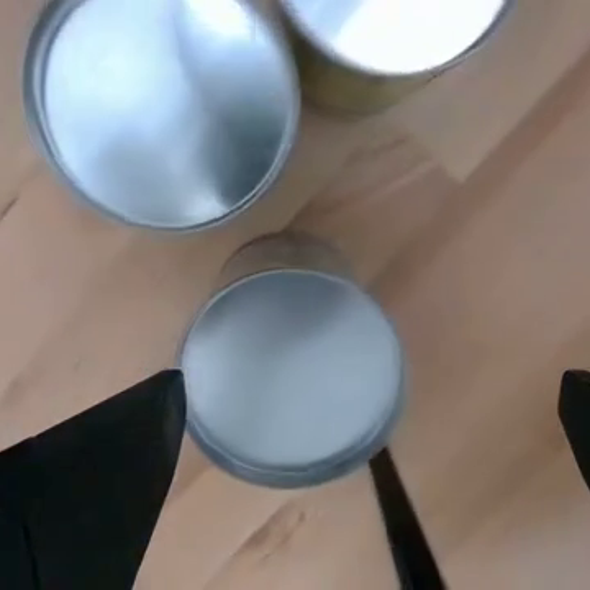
Which way is the silvery cylindrical metal can at [292, 353], left or right of the gripper jaws?
Options: left | right
-> left
What is the depth gap between the gripper fingertips and the silvery cylindrical metal can at [292, 353], along the approach direction only?
Options: 4 cm | 8 cm | 34 cm | 16 cm
-> 4 cm
